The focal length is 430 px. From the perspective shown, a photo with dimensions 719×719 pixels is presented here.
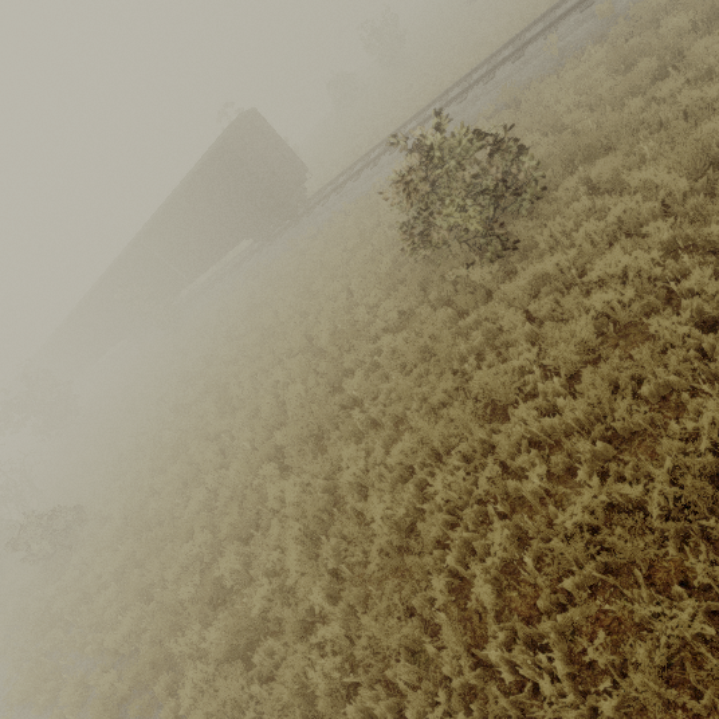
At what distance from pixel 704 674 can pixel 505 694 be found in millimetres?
1823

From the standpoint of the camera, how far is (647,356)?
498 centimetres

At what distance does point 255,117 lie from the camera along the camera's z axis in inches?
787

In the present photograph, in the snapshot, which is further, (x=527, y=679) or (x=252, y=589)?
(x=252, y=589)

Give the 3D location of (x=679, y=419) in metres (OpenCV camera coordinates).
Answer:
(3.51, 0.66, 4.79)

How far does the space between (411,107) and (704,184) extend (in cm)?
1734

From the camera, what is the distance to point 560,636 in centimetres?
422

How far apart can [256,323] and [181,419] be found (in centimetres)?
447

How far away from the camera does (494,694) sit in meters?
4.41

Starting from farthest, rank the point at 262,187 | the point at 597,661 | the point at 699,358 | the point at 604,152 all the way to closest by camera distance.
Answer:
the point at 262,187 > the point at 604,152 > the point at 699,358 > the point at 597,661

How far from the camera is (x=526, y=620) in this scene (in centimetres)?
463

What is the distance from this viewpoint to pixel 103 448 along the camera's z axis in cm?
2080

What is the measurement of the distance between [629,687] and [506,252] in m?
7.07

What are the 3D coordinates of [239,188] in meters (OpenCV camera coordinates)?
(-5.57, -7.89, 19.70)

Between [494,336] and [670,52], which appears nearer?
[494,336]

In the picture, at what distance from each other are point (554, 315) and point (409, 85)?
2459 centimetres

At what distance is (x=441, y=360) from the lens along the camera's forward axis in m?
7.59

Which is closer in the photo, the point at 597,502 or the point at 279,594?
the point at 597,502

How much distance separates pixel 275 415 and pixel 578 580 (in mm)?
8145

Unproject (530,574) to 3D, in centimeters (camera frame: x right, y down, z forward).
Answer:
(192, 243, 488)

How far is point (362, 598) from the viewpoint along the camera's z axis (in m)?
6.14

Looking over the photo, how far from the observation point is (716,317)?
202 inches

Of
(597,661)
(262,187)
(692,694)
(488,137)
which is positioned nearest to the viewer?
(692,694)
